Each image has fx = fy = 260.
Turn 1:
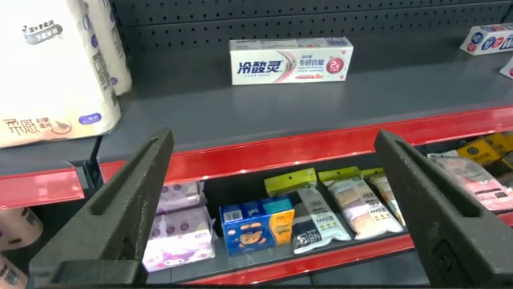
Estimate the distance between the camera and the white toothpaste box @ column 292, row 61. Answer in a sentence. Relative to the camera, the white toothpaste box @ column 292, row 61 sits at a depth of 16.3 inches.
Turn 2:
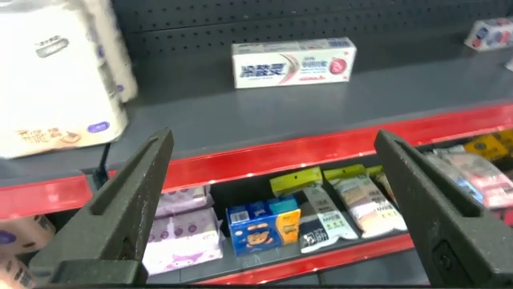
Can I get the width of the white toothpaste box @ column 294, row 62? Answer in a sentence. The white toothpaste box @ column 294, row 62 is roughly 2.7 inches across.
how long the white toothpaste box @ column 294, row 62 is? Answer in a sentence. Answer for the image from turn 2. Taking its longest dimension, the white toothpaste box @ column 294, row 62 measures about 7.8 inches.
